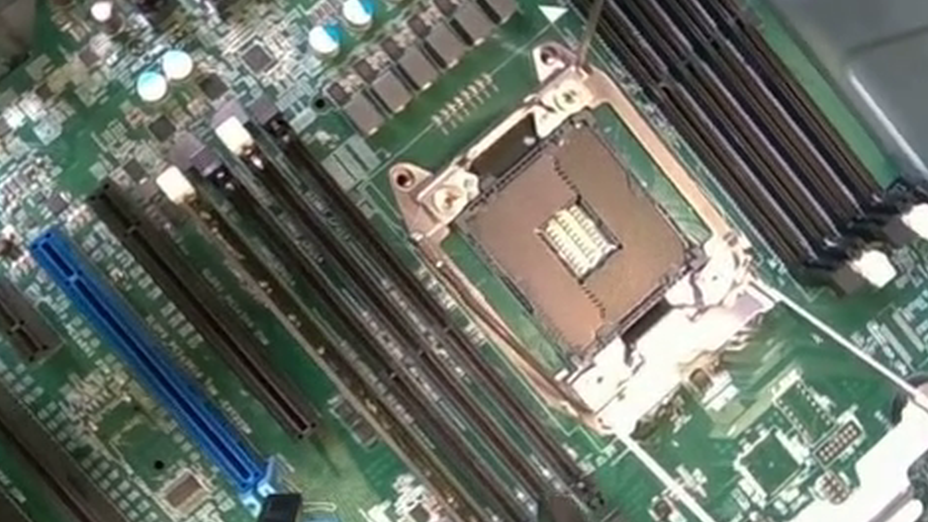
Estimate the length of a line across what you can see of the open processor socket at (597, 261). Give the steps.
True size ≈ 9.0 cm
Endpoints: (490, 133), (687, 370)
Size in the image = sqrt((687 - 490)^2 + (370 - 133)^2) = 308 px
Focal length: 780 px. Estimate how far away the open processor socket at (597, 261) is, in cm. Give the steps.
Distance from the camera = focal length * true size / size in the image = 780 * 9.0 / 308 = 22.8 cm
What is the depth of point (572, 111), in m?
0.229
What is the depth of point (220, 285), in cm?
22.3
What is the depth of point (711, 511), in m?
0.234
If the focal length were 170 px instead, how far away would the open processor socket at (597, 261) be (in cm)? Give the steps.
Distance from the camera = focal length * true size / size in the image = 170 * 9.0 / 308 = 5.0 cm
